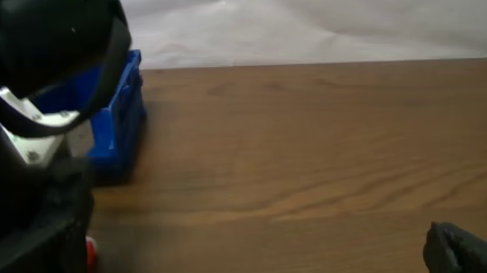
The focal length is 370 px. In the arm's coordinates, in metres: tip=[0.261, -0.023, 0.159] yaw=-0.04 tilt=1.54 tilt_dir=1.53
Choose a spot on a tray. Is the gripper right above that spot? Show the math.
Tray: pixel (121, 119)
Spot straight below the gripper: below the image
Offset right in the image ≈ -0.144 m
Offset up in the image ≈ 0.238 m
Image right, in the arm's axes = (cos(yaw), sin(yaw)) = (cos(-0.04), sin(-0.04)) = (0.999, -0.040)
Image up, in the arm's axes = (-sin(yaw), cos(yaw)) = (0.040, 0.999)
Move = offset right · image right + offset up · image up = -0.144 · (0.999, -0.040) + 0.238 · (0.040, 0.999) = (-0.134, 0.244) m
Goal = tip + move = (0.261, -0.023) + (-0.134, 0.244) = (0.127, 0.221) m
Distance to move = √((-0.134)² + 0.244²) = 0.278 m
Lined up (within 0.02 m)? 0.278 ≥ 0.02, so no
